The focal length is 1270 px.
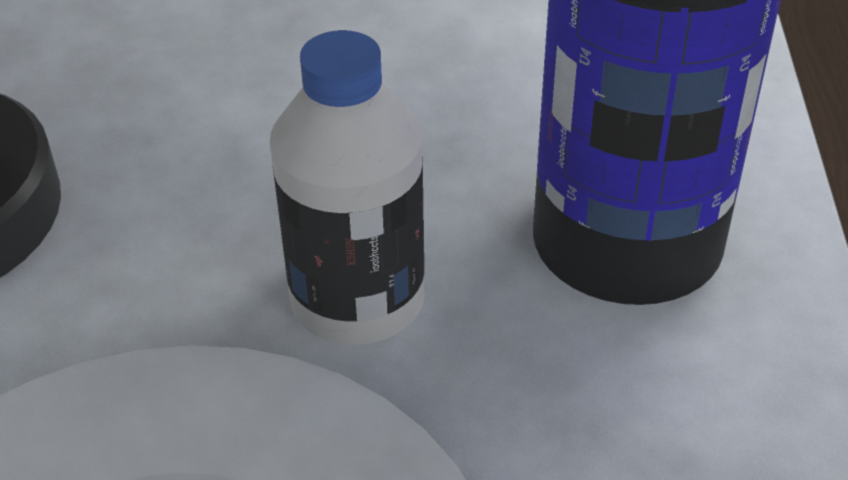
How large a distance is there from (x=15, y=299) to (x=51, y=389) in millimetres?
74

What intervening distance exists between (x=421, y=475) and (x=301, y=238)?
105mm

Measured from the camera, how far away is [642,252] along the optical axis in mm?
531

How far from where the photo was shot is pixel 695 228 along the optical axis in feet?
1.730

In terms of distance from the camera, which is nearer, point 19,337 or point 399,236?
point 399,236

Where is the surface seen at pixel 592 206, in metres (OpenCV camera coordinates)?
(0.069, -0.014, 0.522)

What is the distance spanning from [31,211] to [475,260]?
0.656 ft

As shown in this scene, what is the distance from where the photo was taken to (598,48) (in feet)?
1.540

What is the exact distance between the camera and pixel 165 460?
49.2 cm

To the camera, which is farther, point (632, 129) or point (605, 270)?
point (605, 270)

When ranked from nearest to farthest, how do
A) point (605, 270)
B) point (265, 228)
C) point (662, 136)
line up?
point (662, 136) → point (605, 270) → point (265, 228)

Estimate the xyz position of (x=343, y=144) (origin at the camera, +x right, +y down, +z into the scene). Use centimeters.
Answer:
(-3.0, -3.6, 47.3)

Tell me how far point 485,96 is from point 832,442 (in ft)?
0.839

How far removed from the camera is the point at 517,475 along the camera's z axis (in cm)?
49.2

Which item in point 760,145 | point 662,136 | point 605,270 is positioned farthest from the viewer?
point 760,145

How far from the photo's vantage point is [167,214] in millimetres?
598

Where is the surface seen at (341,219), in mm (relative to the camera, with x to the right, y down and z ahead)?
(-32, -8, 487)

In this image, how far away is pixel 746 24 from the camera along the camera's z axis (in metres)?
0.458

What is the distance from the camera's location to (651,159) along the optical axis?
0.495 m

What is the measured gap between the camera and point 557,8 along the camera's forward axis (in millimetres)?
482

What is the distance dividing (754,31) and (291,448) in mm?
234

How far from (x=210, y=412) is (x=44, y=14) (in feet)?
1.042
